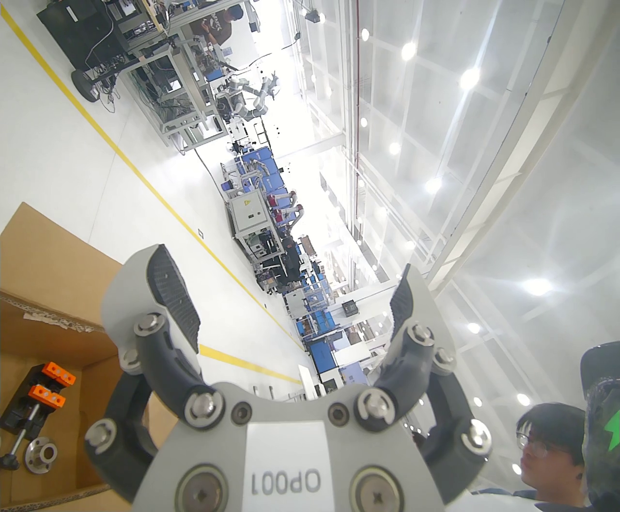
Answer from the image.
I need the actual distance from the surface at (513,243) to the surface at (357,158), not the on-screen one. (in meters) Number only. 4.568
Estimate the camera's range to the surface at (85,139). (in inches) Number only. 62.7
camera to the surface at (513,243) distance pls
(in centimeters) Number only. 370.5
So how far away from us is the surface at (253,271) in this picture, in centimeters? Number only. 538.1
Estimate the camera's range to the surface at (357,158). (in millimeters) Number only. 6951
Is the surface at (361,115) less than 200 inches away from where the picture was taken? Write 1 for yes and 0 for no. 0
